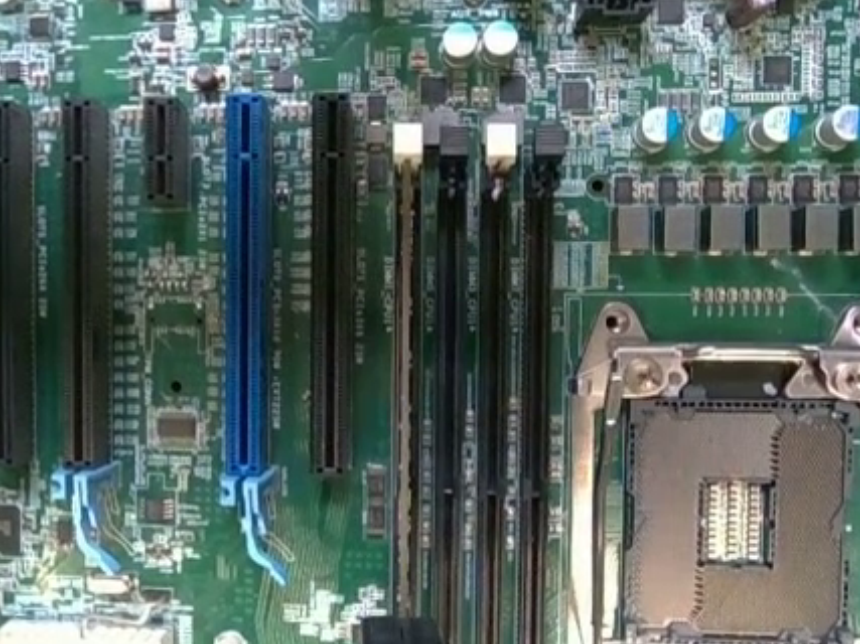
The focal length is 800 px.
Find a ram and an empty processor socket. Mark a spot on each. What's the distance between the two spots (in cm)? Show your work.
Ram: pixel (409, 377), depth ≈ 19.2 cm
Empty processor socket: pixel (734, 516), depth ≈ 18.7 cm
Difference in the image plane ≈ 8.4 cm
Depth difference = 19.2 − 18.7 = 0.5 cm
Straight-line distance = √(difference in the image plane² + depth difference²) = √(8.4² + 0.5²) = 8.4 cm
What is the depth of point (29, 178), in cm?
19.9
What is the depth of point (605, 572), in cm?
19.0
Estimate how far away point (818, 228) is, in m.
0.178
